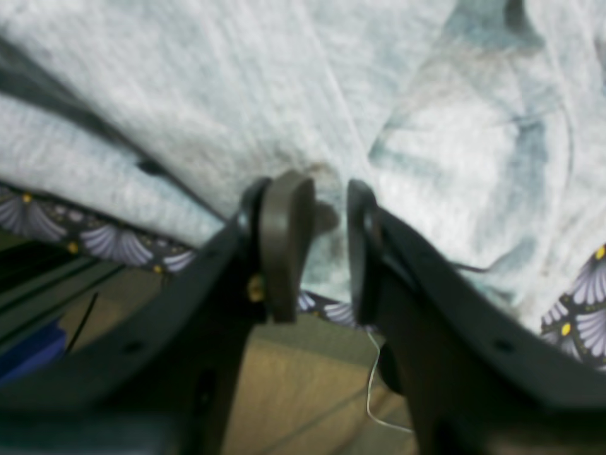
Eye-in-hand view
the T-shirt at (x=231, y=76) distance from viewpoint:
0.103 meters
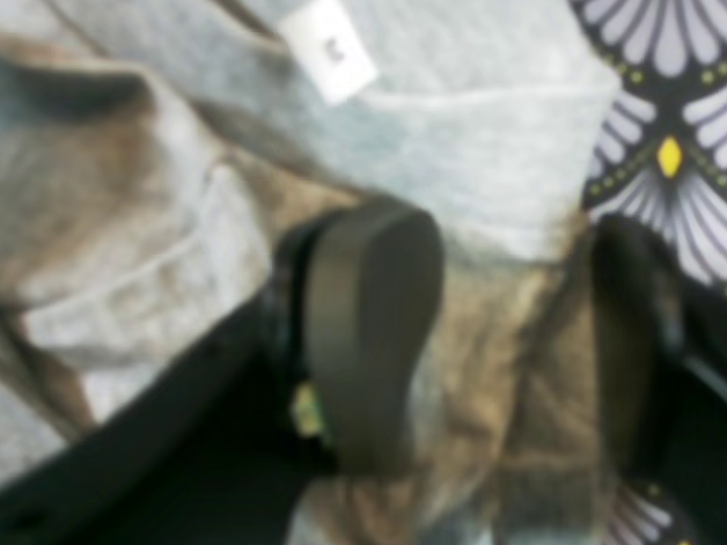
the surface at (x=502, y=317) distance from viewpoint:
0.100 meters
